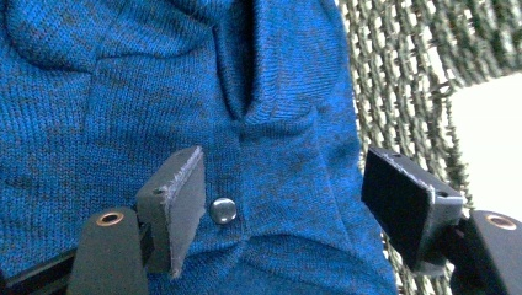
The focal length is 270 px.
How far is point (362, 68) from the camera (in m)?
0.196
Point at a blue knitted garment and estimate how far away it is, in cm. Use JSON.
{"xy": [154, 92], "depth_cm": 11.4}
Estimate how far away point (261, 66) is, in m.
0.125
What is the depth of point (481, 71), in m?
0.131
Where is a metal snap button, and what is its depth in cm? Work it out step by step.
Position in the image: (223, 210)
Opposite edges: (223, 198), (223, 224)
Size in the image = 224 − 198 = 26 px
Physical size ≈ 1.2 cm
Depth = focal length × physical size / size in the image = 270 × 1.2 / 26 = 12.5 cm
